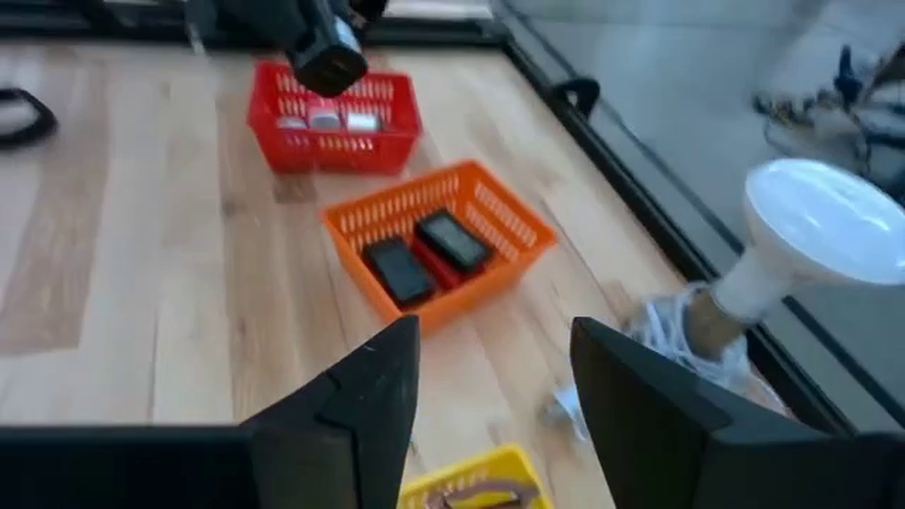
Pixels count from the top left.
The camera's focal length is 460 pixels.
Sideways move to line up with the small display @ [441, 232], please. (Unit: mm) left: 21
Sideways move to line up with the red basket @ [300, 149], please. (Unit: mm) left: 149
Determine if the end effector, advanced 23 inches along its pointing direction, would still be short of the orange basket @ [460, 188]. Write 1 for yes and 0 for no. 0
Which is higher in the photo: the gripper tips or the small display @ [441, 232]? the small display @ [441, 232]
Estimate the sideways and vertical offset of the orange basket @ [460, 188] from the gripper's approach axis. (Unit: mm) left: 5 / down: 33
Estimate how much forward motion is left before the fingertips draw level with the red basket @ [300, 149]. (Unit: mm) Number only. 326
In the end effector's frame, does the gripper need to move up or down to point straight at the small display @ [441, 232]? down
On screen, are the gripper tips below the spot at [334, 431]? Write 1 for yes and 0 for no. 0
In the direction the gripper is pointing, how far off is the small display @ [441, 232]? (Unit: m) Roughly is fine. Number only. 0.27
